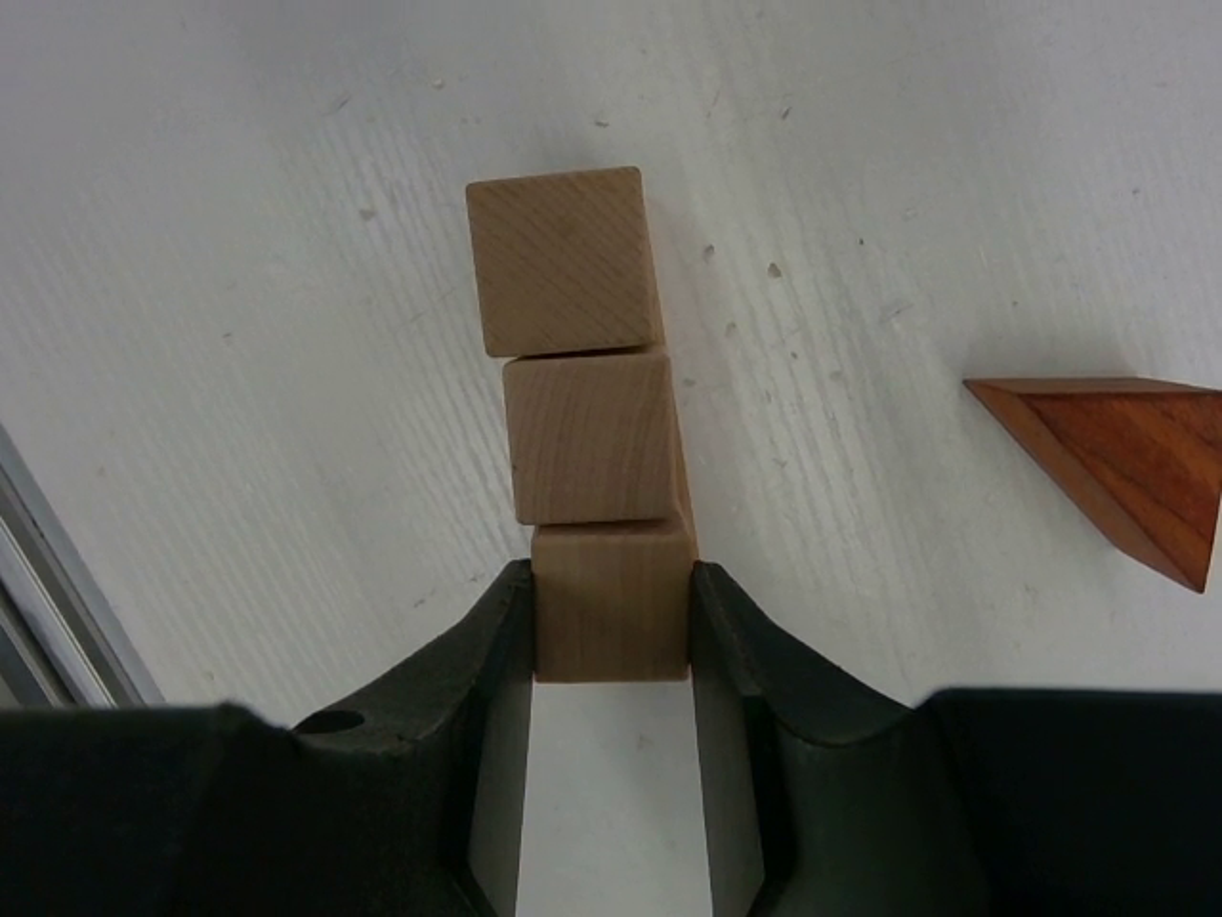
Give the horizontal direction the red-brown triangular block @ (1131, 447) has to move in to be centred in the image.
Left.
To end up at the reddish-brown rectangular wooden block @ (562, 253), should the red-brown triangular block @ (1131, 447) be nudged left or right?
Left.
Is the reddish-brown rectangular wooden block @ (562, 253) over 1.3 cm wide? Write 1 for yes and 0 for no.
1
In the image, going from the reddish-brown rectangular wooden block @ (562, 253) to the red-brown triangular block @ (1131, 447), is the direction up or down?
Down.
